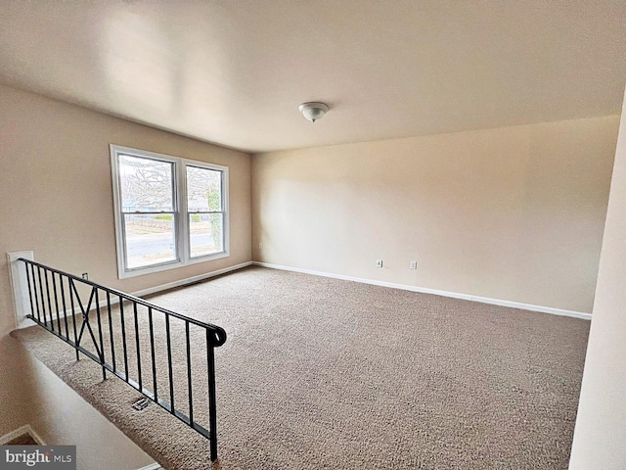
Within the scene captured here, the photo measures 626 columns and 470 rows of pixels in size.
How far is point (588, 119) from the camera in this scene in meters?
2.97

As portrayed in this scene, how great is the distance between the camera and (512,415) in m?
1.70

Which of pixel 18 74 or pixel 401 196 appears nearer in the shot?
pixel 18 74

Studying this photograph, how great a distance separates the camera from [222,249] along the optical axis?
509cm

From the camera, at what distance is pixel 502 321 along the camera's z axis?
304cm

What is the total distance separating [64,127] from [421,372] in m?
4.21

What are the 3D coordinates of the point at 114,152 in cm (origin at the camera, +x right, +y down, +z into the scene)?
(-243, -101, 326)

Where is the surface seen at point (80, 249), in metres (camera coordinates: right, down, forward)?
(-2.64, 0.16, 3.03)

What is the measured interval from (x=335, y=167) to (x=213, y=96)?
2447mm

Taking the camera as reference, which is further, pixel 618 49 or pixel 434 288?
pixel 434 288

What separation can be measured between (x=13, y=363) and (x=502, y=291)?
550 cm

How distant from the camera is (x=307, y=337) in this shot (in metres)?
2.66

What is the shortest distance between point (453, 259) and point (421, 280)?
1.82 ft

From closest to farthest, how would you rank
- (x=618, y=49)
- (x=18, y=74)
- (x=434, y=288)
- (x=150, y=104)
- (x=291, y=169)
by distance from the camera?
1. (x=618, y=49)
2. (x=18, y=74)
3. (x=150, y=104)
4. (x=434, y=288)
5. (x=291, y=169)

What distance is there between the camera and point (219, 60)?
195 centimetres

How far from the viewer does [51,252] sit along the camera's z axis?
279 centimetres

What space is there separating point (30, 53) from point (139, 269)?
2516 millimetres

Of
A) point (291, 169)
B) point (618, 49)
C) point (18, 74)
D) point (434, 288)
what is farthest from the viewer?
point (291, 169)

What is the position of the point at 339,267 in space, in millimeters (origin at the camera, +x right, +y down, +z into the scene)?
(479, 583, 4742)

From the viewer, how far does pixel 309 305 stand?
3.47 meters

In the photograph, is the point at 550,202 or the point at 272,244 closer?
the point at 550,202

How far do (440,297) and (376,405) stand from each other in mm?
2533

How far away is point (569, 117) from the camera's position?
295 cm
